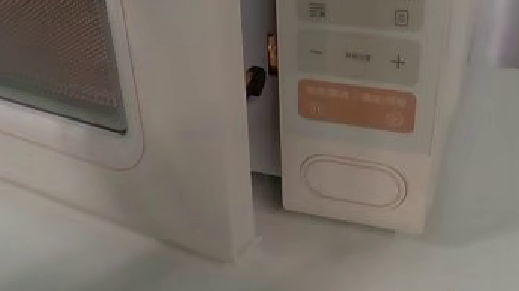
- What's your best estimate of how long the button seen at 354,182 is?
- 6 cm
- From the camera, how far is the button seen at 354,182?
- 31 cm
